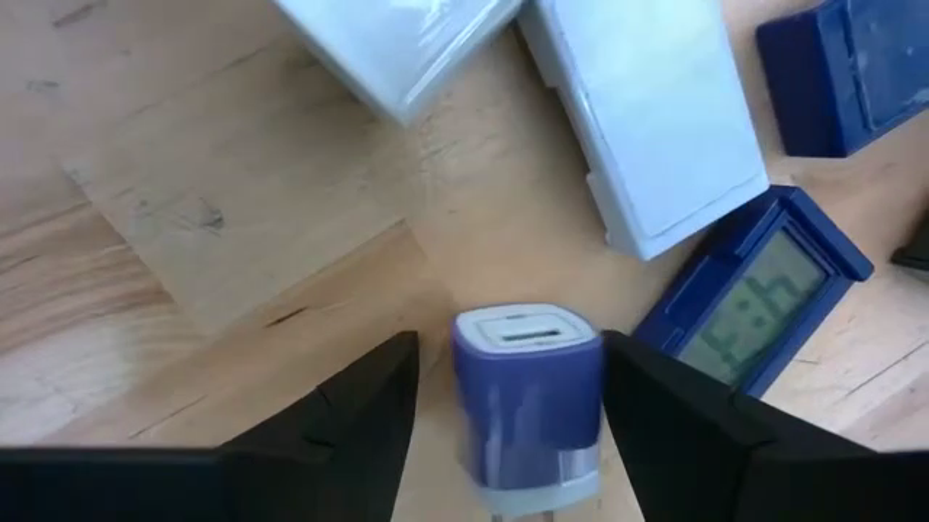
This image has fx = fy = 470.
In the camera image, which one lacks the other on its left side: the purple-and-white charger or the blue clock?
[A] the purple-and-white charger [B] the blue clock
A

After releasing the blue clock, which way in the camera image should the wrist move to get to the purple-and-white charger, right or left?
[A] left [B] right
A

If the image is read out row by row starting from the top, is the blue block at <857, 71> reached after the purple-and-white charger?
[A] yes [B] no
B

